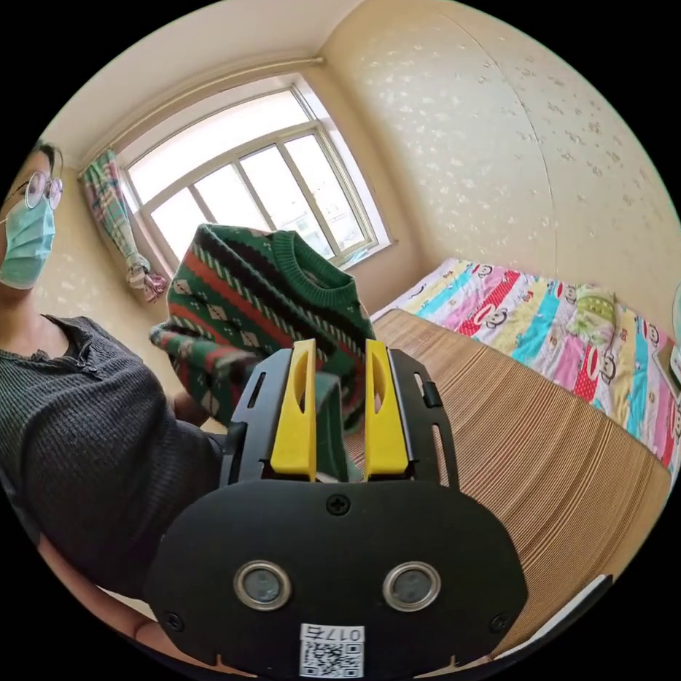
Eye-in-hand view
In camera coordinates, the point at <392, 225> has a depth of 1765 mm.
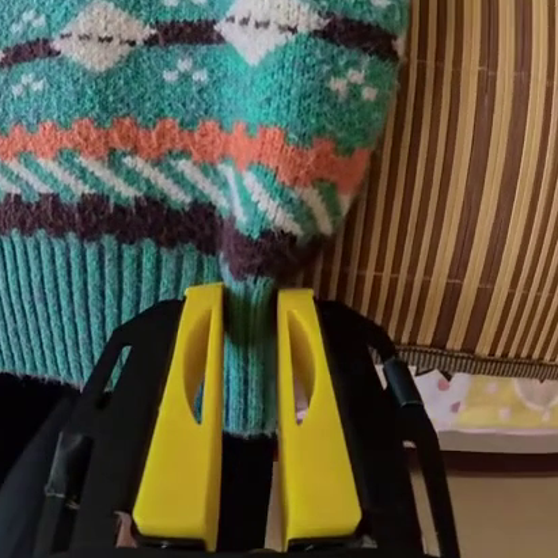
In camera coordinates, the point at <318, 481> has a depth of 66 mm.
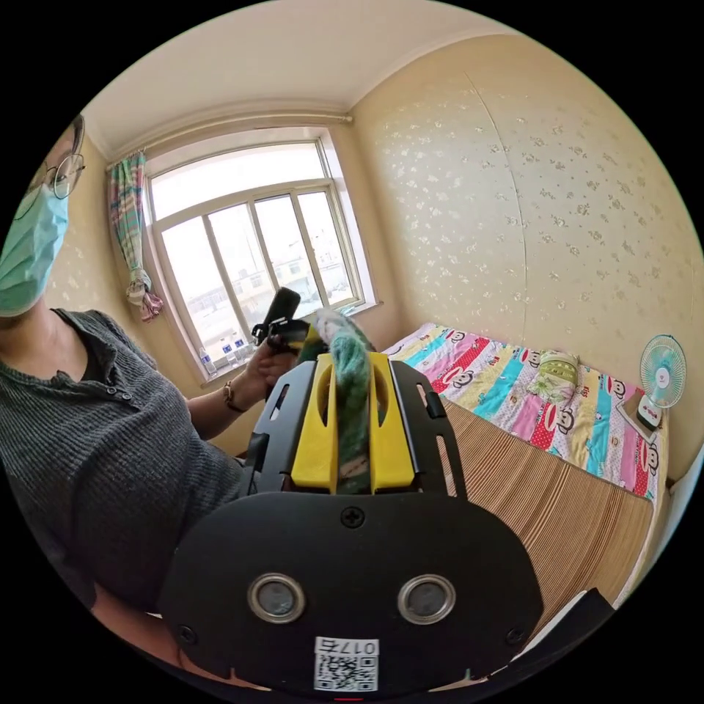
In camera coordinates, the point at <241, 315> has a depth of 1638 mm.
